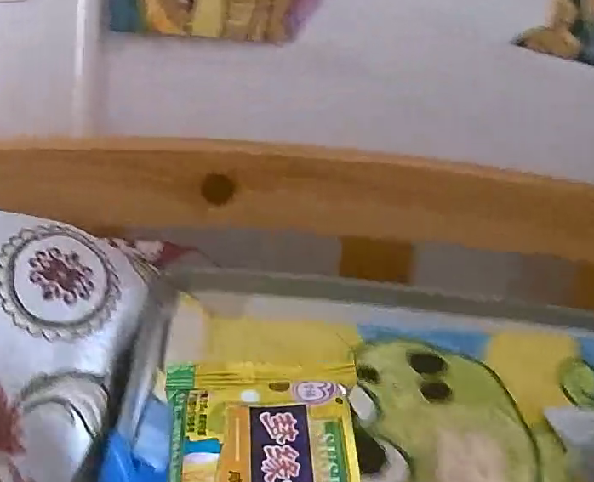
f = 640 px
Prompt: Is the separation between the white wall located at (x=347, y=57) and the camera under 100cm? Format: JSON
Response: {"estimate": true}

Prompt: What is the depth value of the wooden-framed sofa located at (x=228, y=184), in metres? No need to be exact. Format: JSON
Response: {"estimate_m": 0.38}

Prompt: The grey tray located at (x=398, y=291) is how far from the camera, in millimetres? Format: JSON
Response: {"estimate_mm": 390}

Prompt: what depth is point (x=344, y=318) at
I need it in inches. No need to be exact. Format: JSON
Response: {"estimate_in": 15}

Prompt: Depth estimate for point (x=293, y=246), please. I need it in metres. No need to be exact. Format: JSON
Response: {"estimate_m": 0.40}

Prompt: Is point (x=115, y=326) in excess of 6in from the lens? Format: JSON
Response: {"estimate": true}

